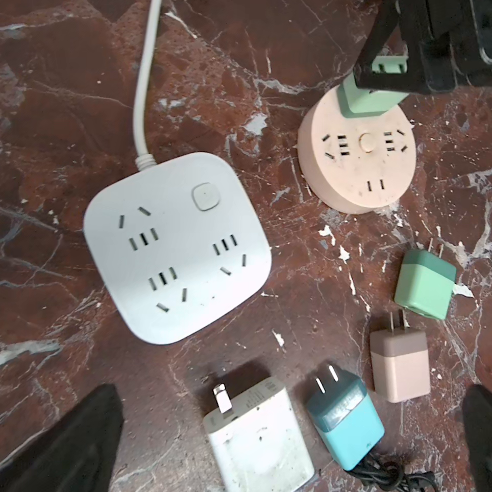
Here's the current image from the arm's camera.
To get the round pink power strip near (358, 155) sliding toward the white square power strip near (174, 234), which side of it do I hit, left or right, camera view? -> right
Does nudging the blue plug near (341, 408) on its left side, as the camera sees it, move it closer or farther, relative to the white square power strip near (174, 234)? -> farther
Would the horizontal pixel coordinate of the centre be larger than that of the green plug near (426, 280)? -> no
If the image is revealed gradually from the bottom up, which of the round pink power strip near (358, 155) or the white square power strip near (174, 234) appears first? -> the white square power strip
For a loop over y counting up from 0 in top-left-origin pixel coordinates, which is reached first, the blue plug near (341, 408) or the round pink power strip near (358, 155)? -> the round pink power strip
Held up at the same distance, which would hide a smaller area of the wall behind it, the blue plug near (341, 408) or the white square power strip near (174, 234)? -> the blue plug
